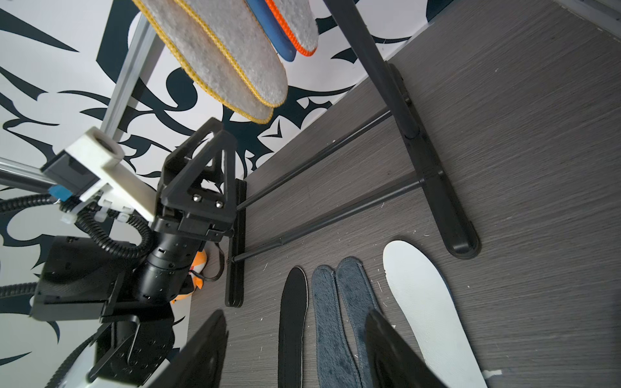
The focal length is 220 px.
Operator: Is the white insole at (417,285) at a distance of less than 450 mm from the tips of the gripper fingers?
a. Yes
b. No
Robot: a
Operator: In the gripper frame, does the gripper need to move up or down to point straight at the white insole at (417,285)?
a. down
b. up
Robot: a
